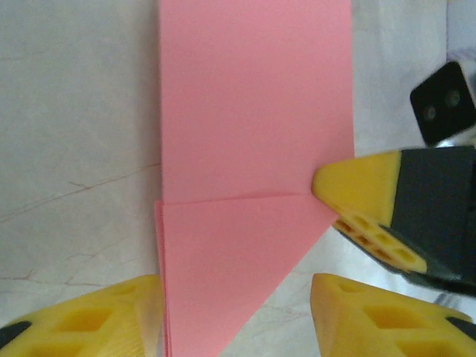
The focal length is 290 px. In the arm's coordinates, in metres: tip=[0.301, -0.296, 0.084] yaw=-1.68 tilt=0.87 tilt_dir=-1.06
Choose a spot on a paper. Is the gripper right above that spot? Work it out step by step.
Paper: at (256, 71)
Going straight down, the gripper lands at: (168, 264)
Offset right in the image ≈ 0.039 m
Offset up in the image ≈ 0.087 m
Image right, in the arm's axes = (cos(yaw), sin(yaw)) = (cos(-1.68), sin(-1.68)) = (-0.109, -0.994)
Image up, in the arm's axes = (-sin(yaw), cos(yaw)) = (0.994, -0.109)
Move = offset right · image right + offset up · image up = 0.039 · (-0.109, -0.994) + 0.087 · (0.994, -0.109) = (0.082, -0.048) m
New position = tip + move = (0.301, -0.296) + (0.082, -0.048) = (0.383, -0.344) m
Distance to move = √(0.082² + (-0.048)²) = 0.095 m
Lined up (within 0.02 m)? 0.095 ≥ 0.02, so no
